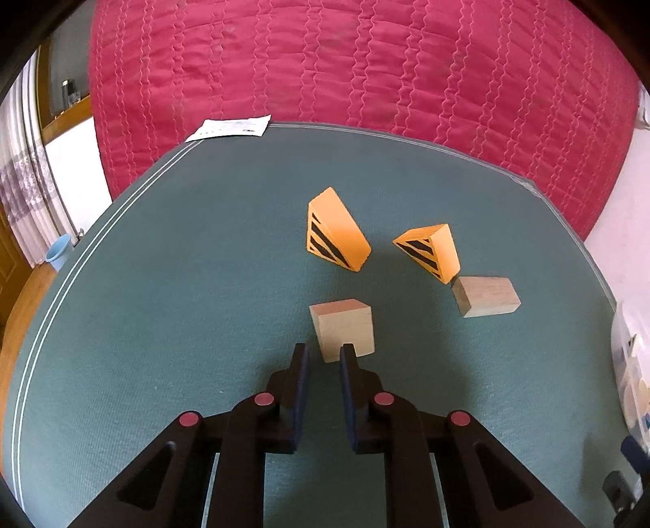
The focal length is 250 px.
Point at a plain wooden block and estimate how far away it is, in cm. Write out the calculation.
Pixel: (343, 330)
Opposite edges: (316, 335), (372, 323)
Apparent size = √((372 - 316)² + (335 - 323)²) = 57 px
Real size ≈ 3.1 cm
Depth = focal length · real size / apparent size = 250 · 3.1 / 57 = 13.6 cm
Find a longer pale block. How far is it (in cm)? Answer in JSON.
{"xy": [485, 296], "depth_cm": 15.8}
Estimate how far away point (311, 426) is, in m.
0.111
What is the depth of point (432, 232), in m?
0.172
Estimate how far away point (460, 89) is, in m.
0.353
